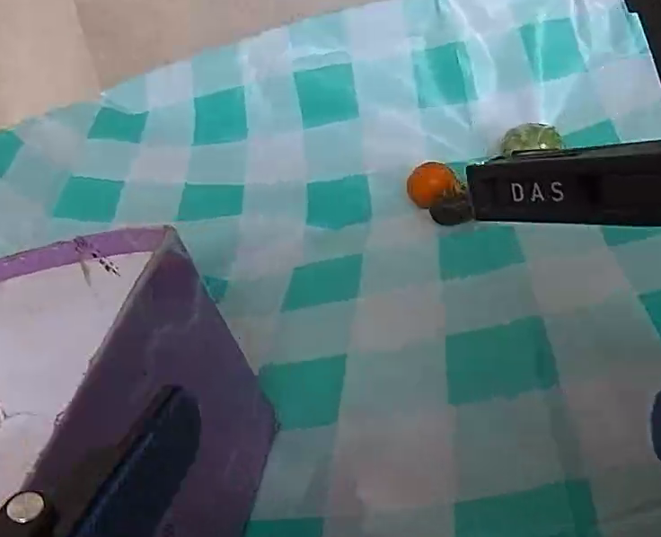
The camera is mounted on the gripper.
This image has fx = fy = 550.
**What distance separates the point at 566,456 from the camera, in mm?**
Around 214 millimeters

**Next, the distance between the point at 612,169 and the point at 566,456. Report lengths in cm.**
Around 13.6 centimeters

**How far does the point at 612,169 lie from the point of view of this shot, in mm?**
Around 138 millimeters

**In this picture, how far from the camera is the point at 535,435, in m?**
Around 0.231 meters

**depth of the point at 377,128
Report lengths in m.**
Around 0.507 meters

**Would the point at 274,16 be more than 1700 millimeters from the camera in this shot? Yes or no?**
No

